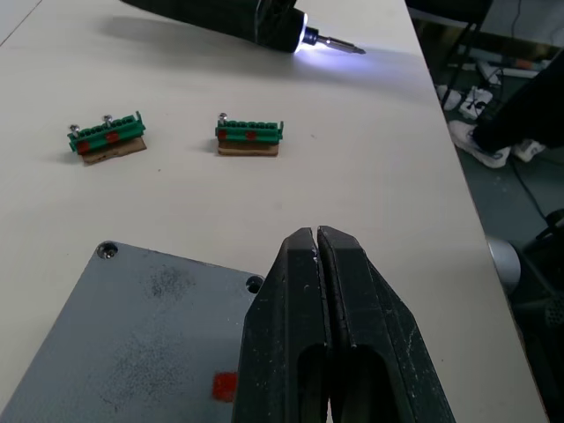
The depth of the surface at x=133, y=379 is 4.4 inches.
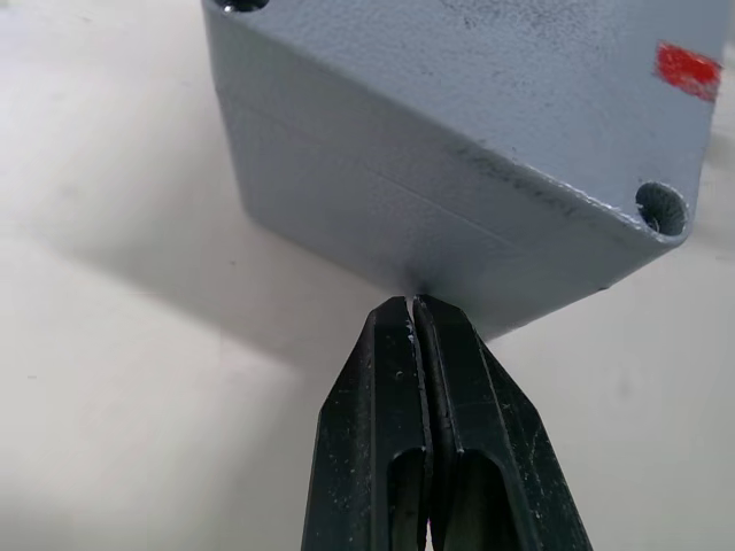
The depth of the lid located at x=495, y=102 is 2.4 inches.
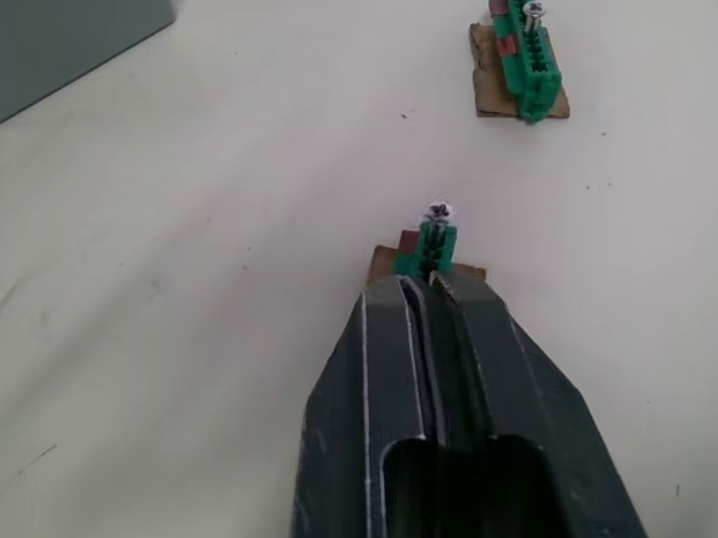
The depth of the green screw holder located at x=430, y=249 is 4.2 inches.
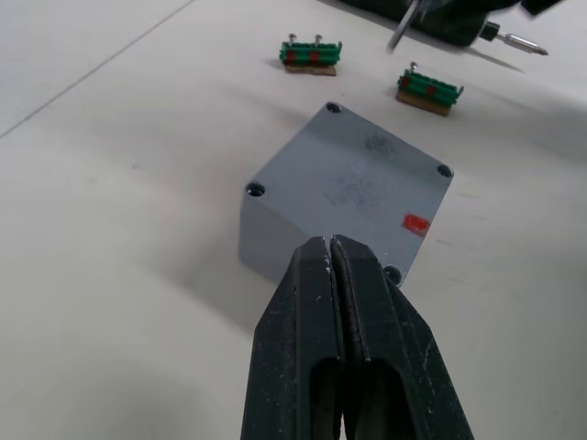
The depth of the box located at x=274, y=240 is 6.1 inches.
